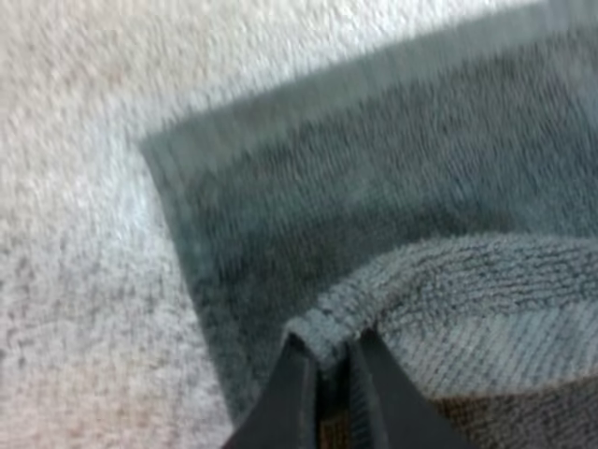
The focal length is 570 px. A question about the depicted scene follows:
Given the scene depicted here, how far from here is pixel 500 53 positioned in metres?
0.134

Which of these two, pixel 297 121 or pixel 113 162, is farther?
pixel 113 162

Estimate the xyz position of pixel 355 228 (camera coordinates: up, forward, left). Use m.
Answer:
(0.001, 0.121, -0.009)

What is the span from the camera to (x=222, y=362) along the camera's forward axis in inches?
4.78

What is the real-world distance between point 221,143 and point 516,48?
2.91 inches

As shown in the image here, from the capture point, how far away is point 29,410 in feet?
0.441

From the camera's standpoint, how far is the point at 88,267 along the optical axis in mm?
139

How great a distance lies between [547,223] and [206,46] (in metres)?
0.095

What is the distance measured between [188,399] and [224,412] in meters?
0.010

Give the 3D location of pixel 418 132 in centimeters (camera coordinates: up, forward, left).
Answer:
(2.3, 12.5, -2.4)

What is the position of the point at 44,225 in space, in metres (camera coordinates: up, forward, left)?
(0.002, 0.137, 0.064)

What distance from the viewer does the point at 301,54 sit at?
0.157 m

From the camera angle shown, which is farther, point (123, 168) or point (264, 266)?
point (123, 168)

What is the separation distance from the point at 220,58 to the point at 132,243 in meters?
0.053

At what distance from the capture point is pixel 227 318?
11.6 cm

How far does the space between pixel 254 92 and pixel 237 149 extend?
3.5 centimetres

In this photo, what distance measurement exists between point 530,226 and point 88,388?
0.364 ft

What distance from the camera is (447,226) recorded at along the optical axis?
0.126 metres

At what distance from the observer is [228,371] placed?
12.1 cm

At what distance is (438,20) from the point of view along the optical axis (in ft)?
0.540

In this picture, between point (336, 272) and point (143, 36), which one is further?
point (143, 36)
